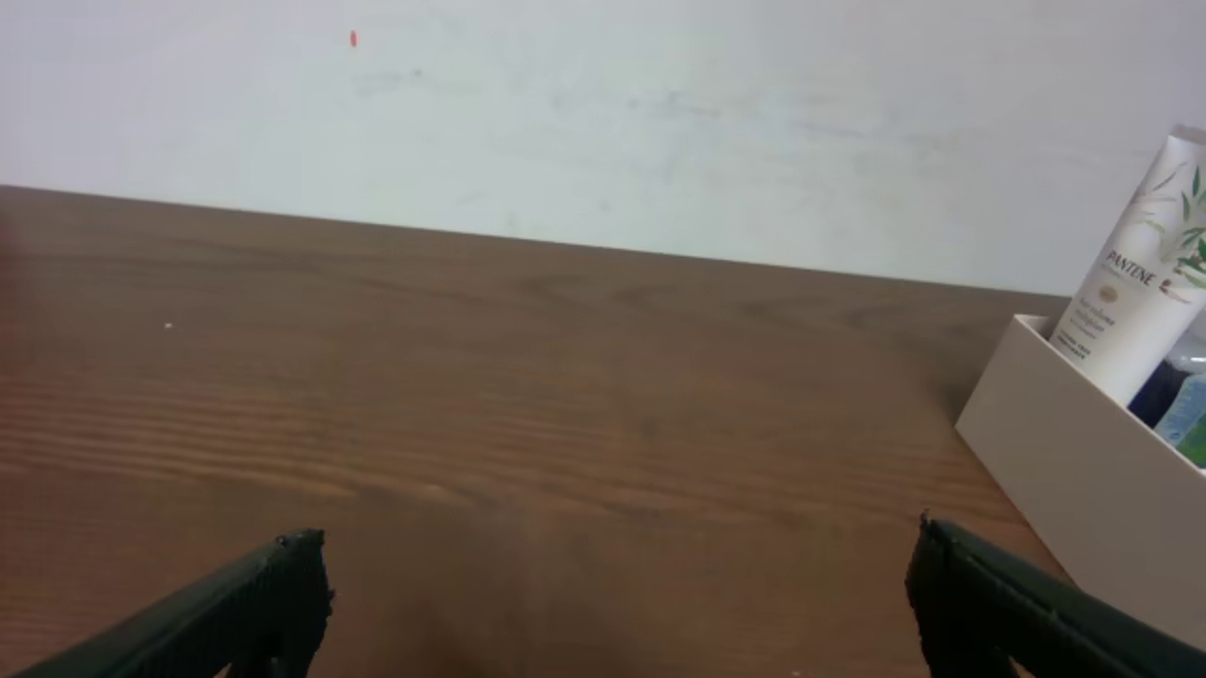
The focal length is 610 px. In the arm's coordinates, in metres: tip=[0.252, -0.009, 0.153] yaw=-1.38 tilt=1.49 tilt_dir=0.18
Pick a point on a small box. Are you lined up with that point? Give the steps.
Small box: at (1103, 488)
Spot straight below the gripper: below the picture
Gap right in the picture ≈ 0.267 m
Gap up in the picture ≈ 0.157 m
Picture right, in the arm's axes = (cos(yaw), sin(yaw)) = (cos(-1.38), sin(-1.38)) = (0.190, -0.982)
Picture up, in the arm's axes = (-sin(yaw), cos(yaw)) = (0.982, 0.190)
Move = gap right * picture right + gap up * picture up = 0.267 * (0.190, -0.982) + 0.157 * (0.982, 0.190) = (0.205, -0.232) m
Target = tip + move = (0.252, -0.009) + (0.205, -0.232) = (0.457, -0.241) m
Length of the move = sqrt(0.205^2 + (-0.232)^2) = 0.310 m
Lined up (within 0.02 m)? 0.310 >= 0.02, so no
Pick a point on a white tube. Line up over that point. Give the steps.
White tube: at (1137, 304)
Spot straight below the gripper: below the picture
Gap right in the picture ≈ 0.279 m
Gap up in the picture ≈ 0.213 m
Picture right, in the arm's axes = (cos(yaw), sin(yaw)) = (cos(-1.38), sin(-1.38)) = (0.190, -0.982)
Picture up, in the arm's axes = (-sin(yaw), cos(yaw)) = (0.982, 0.190)
Move = gap right * picture right + gap up * picture up = 0.279 * (0.190, -0.982) + 0.213 * (0.982, 0.190) = (0.262, -0.234) m
Target = tip + move = (0.252, -0.009) + (0.262, -0.234) = (0.514, -0.243) m
Length of the move = sqrt(0.262^2 + (-0.234)^2) = 0.351 m
Already lined up (within 0.02 m)? 0.351 >= 0.02, so no
